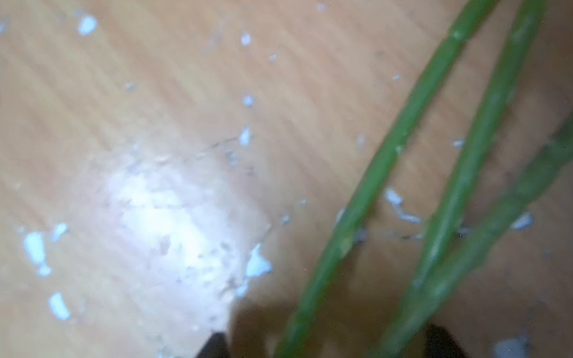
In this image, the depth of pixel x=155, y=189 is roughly 104 mm.
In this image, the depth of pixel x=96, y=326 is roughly 111 mm.
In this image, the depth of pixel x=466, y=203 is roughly 90 mm.
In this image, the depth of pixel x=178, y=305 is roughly 107 mm.
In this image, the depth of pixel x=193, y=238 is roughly 104 mm.
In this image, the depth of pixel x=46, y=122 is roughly 106 mm.
